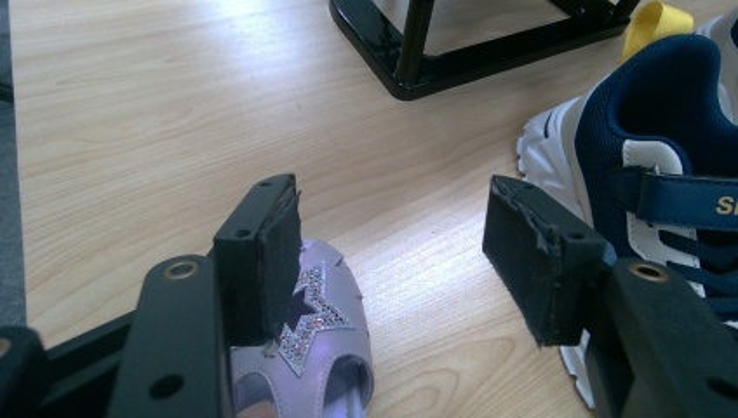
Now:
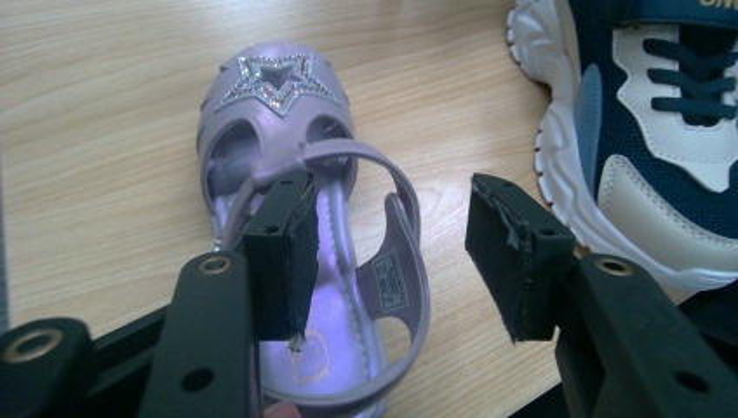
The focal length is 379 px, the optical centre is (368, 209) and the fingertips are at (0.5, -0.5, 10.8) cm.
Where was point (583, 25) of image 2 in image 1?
[594, 196]
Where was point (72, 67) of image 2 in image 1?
[96, 257]
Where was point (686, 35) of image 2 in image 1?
[704, 233]
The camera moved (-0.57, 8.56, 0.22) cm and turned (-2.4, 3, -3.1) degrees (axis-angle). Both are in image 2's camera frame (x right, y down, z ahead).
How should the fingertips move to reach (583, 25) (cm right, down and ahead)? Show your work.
Same point in image 1: (594, 196)
Lens distortion: small
With the camera's turn undone = (594, 196) rotated by (2.4, -3, 3.1) degrees = (569, 192)
Parallax in y = 192 − 25 = 167 px
Pixels from centre = 192 − 209 = -17 px
Depth = (focal length × move down − pixels from centre × move ahead) ÷ parallax = (379 × 8.56 − (-17) × 0.22) ÷ 167 = (3244.24 − (-3.74)) ÷ 167 = 3247.98 ÷ 167 = 19.4 cm
Right of the camera = (x − centre x) × depth ÷ focal length = (583 − 368) × 19.4 ÷ 379 = 11.0 cm
Down from the camera = (y − centre y) × depth ÷ focal length = (25 − 209) × 19.4 ÷ 379 = -9.4 cm
Offset = (right, down, depth) − fingertips = (11.0, -9.4, 19.4) − (0.5, -0.5, 10.8) = (10.5, -8.9, 8.6) cm
If I closed now, would that point be between the fingertips? no
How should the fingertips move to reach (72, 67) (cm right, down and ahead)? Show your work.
Same point in image 1: (96, 257)
Lens distortion: small
With the camera's turn undone = (96, 257) rotated by (2.4, -3, 3.1) degrees = (64, 227)
Parallax in y = 227 − 67 = 160 px
Pixels from centre = 227 − 209 = 18 px
Depth = (focal length × move down − pixels from centre × move ahead) ÷ parallax = (379 × 8.56 − 18 × 0.22) ÷ 160 = (3244.24 − 3.96) ÷ 160 = 3240.28 ÷ 160 = 20.3 cm
Right of the camera ≈ -16.1 cm
Down from the camera ≈ -7.7 cm
Offset = (right, down, depth) − fingertips = (-16.1, -7.7, 20.3) − (0.5, -0.5, 10.8) = (-16.6, -7.2, 9.5) cm
If I closed now, would that point be between the fingertips? no
